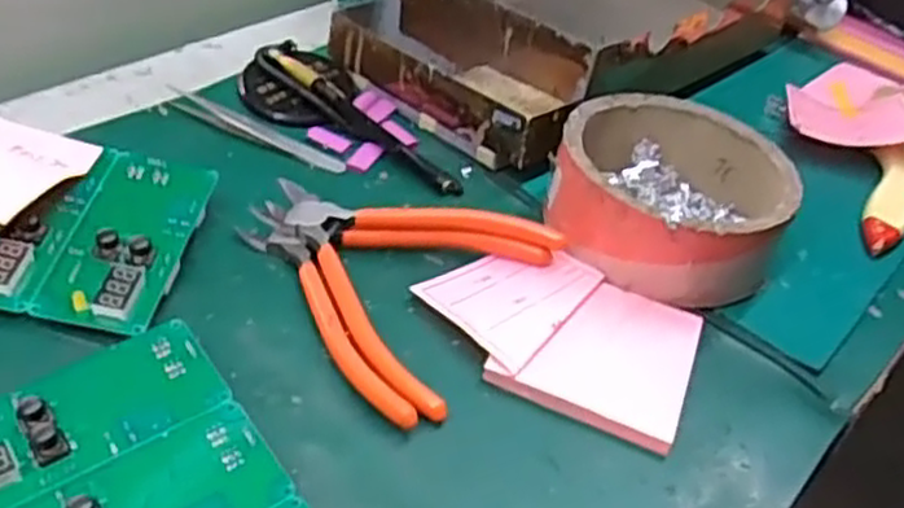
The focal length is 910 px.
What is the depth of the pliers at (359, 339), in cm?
43.2
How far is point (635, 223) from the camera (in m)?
0.46
